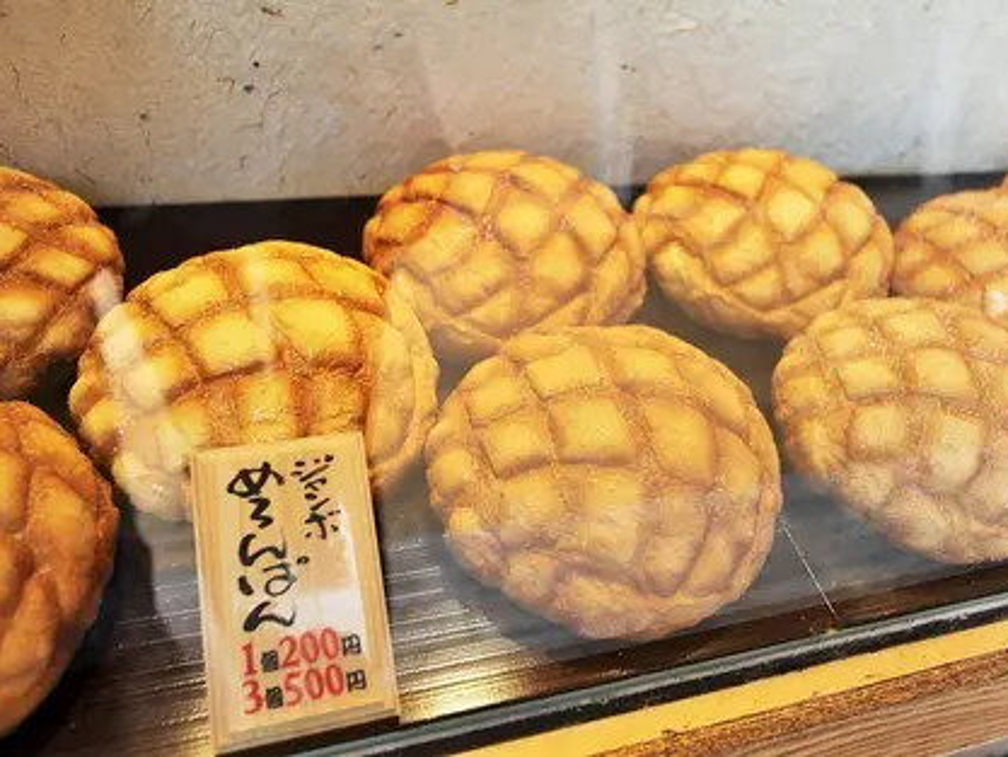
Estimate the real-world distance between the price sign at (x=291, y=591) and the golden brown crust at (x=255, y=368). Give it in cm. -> 7.3
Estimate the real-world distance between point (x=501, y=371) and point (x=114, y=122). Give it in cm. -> 16.8
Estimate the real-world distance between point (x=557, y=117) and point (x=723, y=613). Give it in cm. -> 21.7
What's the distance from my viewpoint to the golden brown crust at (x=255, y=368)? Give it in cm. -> 46.9
